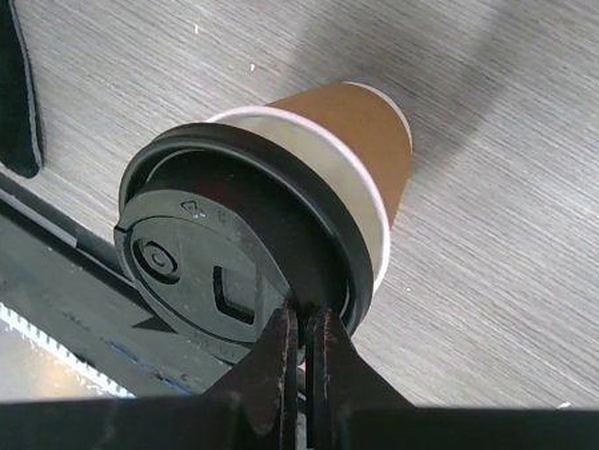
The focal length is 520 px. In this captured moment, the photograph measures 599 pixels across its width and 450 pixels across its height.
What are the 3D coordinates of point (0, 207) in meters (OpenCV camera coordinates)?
(-0.233, -0.013, 0.416)

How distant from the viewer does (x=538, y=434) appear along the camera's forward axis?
0.032 m

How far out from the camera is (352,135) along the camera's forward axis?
7.03 inches

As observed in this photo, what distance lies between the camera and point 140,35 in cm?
28.7

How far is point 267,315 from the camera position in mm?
153

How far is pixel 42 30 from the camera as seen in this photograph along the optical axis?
31.3 centimetres

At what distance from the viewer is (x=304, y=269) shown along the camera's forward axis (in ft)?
0.455

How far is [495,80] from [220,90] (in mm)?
139

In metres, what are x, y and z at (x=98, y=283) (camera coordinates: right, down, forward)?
(-0.154, 0.045, 0.405)

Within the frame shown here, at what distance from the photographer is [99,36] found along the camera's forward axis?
298mm

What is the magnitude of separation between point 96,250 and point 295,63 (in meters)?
0.230

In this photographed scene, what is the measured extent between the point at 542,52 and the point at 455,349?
166 millimetres

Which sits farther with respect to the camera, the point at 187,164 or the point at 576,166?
the point at 576,166

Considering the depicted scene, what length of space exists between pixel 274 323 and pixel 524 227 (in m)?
0.169

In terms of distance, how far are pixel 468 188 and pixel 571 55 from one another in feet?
0.235

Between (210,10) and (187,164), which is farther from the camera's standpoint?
(210,10)

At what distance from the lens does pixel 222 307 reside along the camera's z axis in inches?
6.48

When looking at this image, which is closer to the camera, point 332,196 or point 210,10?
point 332,196

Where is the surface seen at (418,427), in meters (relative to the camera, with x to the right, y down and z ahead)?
(0.008, 0.013, 0.033)

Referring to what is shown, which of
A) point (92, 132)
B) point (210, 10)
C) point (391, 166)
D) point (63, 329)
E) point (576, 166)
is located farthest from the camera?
point (63, 329)

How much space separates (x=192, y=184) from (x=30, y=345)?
431mm

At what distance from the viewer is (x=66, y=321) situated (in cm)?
44.3

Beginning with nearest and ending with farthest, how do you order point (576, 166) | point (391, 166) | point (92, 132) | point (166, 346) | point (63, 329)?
point (391, 166) → point (576, 166) → point (92, 132) → point (166, 346) → point (63, 329)
